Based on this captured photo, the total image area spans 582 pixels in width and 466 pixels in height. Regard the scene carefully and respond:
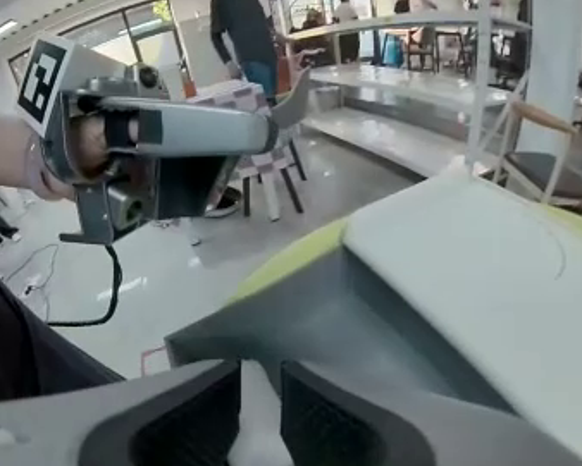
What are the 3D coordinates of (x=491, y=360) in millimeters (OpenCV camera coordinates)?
(93, 57, 99)

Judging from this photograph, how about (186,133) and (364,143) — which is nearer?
(186,133)

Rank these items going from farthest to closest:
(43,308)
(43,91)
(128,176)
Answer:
(43,308)
(128,176)
(43,91)

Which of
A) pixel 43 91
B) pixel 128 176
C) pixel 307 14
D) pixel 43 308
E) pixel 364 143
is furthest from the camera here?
pixel 307 14

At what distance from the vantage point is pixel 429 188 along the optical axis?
188 millimetres

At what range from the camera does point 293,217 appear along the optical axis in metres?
1.625

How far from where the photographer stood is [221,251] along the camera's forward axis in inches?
57.19

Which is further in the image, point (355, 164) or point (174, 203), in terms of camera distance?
point (355, 164)

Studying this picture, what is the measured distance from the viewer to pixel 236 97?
111.2cm

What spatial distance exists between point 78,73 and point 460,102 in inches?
57.96

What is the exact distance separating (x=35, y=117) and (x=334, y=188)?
1.785m

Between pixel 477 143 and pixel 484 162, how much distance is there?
47.3 centimetres

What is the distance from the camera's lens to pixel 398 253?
0.505 ft

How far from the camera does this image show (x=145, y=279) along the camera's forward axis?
134.5 cm

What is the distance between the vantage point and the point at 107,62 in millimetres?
145

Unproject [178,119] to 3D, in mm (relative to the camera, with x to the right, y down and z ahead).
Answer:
(-63, -66, 133)

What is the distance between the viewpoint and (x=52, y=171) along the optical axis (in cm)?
13.0

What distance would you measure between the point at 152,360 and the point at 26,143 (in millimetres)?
1123

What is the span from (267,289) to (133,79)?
193 millimetres

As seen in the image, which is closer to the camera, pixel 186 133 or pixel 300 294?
pixel 186 133

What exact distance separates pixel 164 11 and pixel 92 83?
6.053 m

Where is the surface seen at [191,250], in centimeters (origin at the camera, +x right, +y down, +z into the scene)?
(-59.8, 10.4, 149.8)

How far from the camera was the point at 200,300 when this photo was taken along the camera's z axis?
3.958 ft
